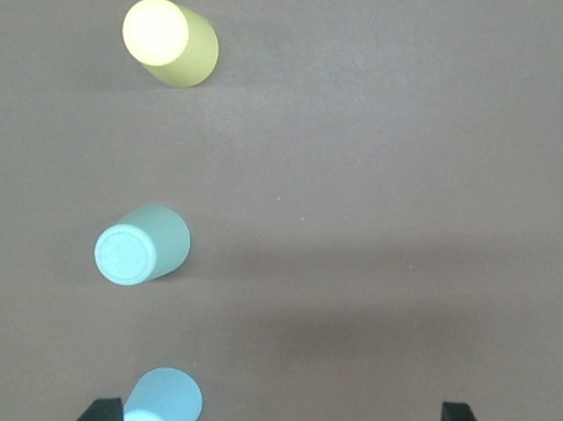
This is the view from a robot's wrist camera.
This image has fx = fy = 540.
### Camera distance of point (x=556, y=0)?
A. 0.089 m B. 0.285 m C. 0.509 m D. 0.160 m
C

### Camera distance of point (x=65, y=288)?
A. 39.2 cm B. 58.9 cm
B

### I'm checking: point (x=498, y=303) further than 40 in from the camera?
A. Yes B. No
B

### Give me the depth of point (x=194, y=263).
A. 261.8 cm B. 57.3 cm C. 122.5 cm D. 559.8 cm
B

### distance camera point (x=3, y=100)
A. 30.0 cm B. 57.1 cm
B

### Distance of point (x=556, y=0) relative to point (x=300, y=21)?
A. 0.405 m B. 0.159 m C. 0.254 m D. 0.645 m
C

